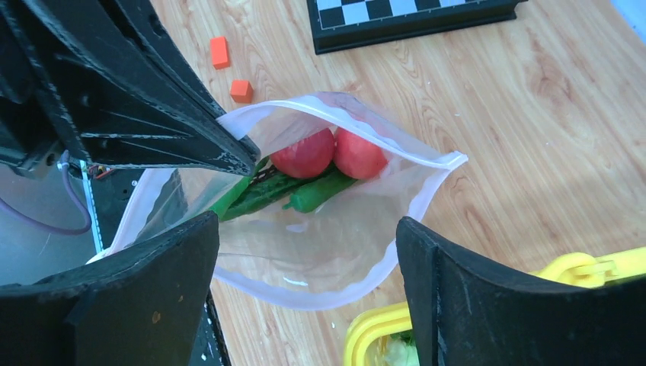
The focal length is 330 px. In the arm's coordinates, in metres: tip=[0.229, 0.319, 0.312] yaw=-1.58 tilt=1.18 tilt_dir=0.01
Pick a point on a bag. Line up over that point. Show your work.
Bag: at (335, 252)
Spot straight below the gripper: (329, 260)
Offset right in the picture ≈ 0.007 m
Offset up in the picture ≈ 0.011 m
Picture right, in the arm's axes = (cos(yaw), sin(yaw)) = (cos(-1.58), sin(-1.58)) = (-0.009, -1.000)
Picture up, in the arm's axes = (-sin(yaw), cos(yaw)) = (1.000, -0.009)
Move = offset right × picture right + offset up × picture up = 0.007 × (-0.009, -1.000) + 0.011 × (1.000, -0.009) = (0.011, -0.007) m
New position = tip + move = (0.229, 0.319) + (0.011, -0.007) = (0.240, 0.312) m
Distance to move = √(0.011² + (-0.007)²) = 0.013 m
Lined up already (within 0.02 m)? 0.013 < 0.02, so yes
